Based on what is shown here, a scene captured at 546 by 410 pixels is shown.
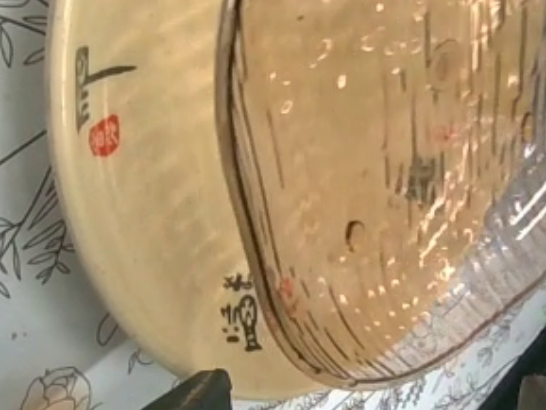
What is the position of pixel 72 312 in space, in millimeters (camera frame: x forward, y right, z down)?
(155, -40, 22)

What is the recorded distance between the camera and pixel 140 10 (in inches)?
5.31

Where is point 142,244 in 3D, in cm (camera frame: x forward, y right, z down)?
(14.2, -2.4, 0.8)

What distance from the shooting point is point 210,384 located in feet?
0.451

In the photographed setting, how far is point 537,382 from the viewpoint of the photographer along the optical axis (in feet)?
0.429

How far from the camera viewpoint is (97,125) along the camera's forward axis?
0.132m

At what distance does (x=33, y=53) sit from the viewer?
13.7cm

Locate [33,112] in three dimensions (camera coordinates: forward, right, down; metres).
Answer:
(0.139, -0.041, -0.016)

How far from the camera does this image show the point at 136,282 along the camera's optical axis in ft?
0.466

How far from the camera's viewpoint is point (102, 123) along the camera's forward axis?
0.133 meters

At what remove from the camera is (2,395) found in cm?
14.8

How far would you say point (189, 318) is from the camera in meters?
0.155
